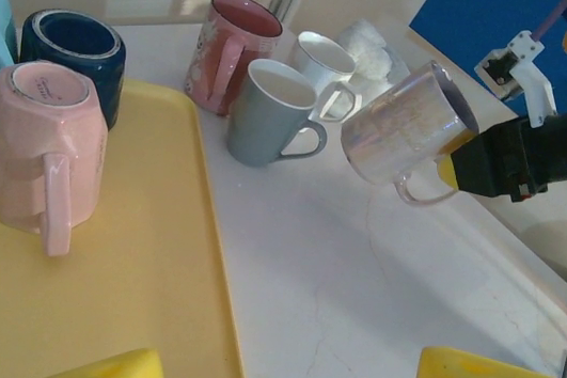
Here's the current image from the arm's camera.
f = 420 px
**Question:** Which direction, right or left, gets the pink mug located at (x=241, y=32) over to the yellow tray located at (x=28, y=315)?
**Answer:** Left.

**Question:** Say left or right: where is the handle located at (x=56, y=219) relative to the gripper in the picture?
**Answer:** Left.

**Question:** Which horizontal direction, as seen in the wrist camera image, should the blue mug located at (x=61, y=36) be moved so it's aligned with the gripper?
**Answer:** Right.

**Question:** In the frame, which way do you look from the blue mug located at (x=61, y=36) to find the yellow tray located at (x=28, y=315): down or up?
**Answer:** Down.

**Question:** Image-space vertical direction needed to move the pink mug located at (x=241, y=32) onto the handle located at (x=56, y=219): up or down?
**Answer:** Down.

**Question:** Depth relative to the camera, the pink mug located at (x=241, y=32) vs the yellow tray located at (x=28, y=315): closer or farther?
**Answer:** Farther.

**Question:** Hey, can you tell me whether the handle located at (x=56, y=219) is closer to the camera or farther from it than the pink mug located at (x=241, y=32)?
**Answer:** Closer.

